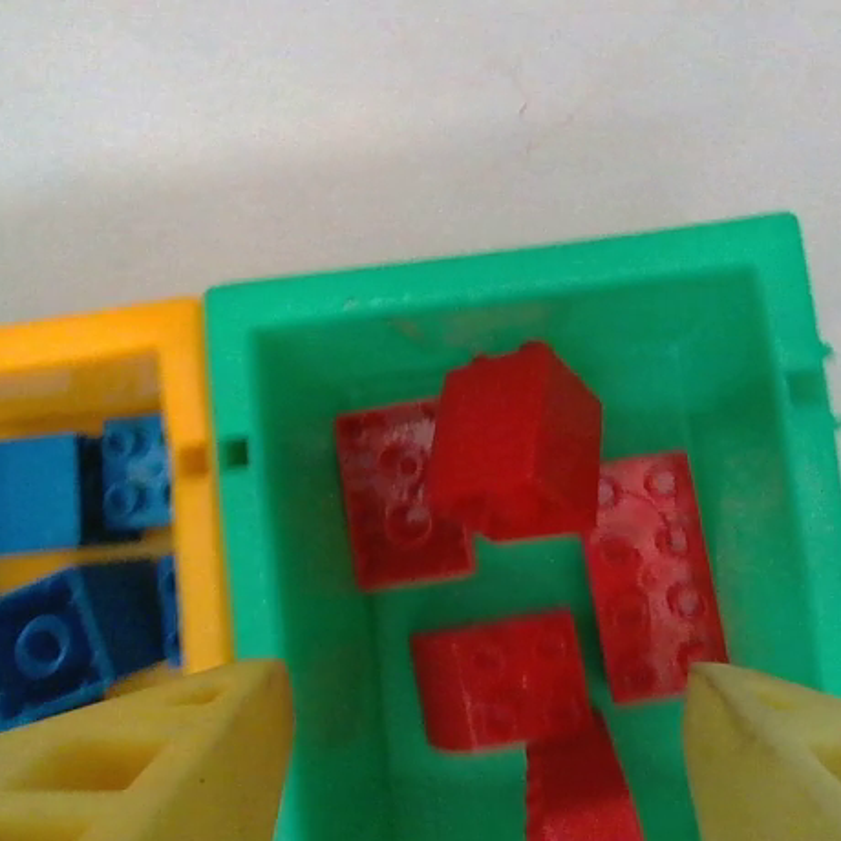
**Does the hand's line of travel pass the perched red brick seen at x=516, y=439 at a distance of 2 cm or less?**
Yes

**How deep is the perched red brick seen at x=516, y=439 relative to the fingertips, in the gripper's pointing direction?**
7.9 cm

